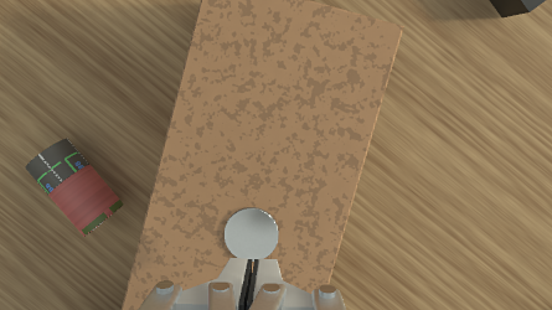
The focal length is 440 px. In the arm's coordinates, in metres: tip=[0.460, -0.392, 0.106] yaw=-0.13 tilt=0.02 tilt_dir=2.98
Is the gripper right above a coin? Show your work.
Coin: at (251, 233)
Where the gripper would land: (260, 239)
Gap right in the picture ≈ -0.004 m
Gap up in the picture ≈ 0.002 m
Picture right, in the arm's axes = (cos(yaw), sin(yaw)) = (cos(-0.13), sin(-0.13)) = (0.992, -0.130)
Picture up, in the arm's axes = (-sin(yaw), cos(yaw)) = (0.130, 0.992)
Move = gap right · picture right + gap up · picture up = -0.004 · (0.992, -0.130) + 0.002 · (0.130, 0.992) = (-0.004, 0.003) m
New position = tip + move = (0.460, -0.392) + (-0.004, 0.003) = (0.456, -0.389) m
Length of the move = √((-0.004)² + 0.003²) = 0.005 m
Lined up (within 0.02 m)? 0.005 < 0.02, so yes
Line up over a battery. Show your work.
Battery: at (73, 186)
Where the gripper would land: (260, 239)
Gap right in the picture ≈ -0.106 m
Gap up in the picture ≈ -0.001 m
Picture right, in the arm's axes = (cos(yaw), sin(yaw)) = (cos(-0.13), sin(-0.13)) = (0.992, -0.130)
Picture up, in the arm's axes = (-sin(yaw), cos(yaw)) = (0.130, 0.992)
Move = gap right · picture right + gap up · picture up = -0.106 · (0.992, -0.130) + (-0.001) · (0.130, 0.992) = (-0.105, 0.013) m
New position = tip + move = (0.460, -0.392) + (-0.105, 0.013) = (0.355, -0.379) m
Length of the move = √((-0.105)² + 0.013²) = 0.106 m
Lined up to begin with (within 0.02 m)? 0.106 ≥ 0.02, so no
